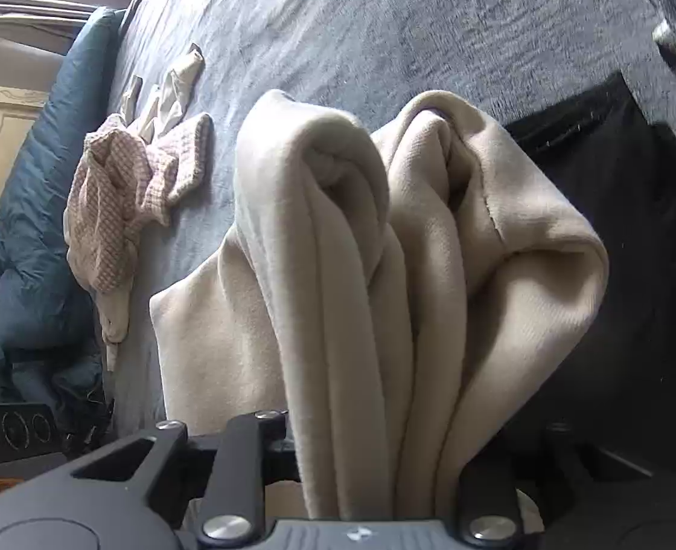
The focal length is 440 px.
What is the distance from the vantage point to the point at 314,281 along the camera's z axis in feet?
0.240

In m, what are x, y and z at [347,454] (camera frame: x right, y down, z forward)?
(0.001, 0.029, 0.070)

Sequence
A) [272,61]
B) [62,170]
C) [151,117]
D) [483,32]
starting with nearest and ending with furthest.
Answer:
1. [483,32]
2. [272,61]
3. [151,117]
4. [62,170]

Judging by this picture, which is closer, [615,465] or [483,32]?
[615,465]

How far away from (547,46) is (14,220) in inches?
58.05

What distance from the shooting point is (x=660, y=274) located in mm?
167

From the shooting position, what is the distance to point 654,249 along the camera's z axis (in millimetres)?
169

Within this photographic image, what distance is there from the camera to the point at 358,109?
0.355 meters

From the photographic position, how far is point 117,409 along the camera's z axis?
96.7 centimetres

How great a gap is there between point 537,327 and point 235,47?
1.952ft

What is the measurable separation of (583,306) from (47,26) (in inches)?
96.43

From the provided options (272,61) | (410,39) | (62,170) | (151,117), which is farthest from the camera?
(62,170)

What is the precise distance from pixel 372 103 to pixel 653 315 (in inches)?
10.32

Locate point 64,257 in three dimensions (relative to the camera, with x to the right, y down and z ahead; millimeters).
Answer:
(-805, -57, 1156)

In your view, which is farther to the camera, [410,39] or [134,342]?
[134,342]

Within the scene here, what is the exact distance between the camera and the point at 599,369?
0.187 metres

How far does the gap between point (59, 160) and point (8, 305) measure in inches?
18.34

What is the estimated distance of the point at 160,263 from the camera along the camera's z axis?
70.6 cm

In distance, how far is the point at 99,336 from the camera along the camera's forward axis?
1123mm

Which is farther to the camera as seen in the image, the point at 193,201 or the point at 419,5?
the point at 193,201

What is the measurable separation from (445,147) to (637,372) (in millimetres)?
157

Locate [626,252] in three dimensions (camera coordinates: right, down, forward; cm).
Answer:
(13.5, -1.2, 18.1)

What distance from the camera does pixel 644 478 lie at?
0.059 metres
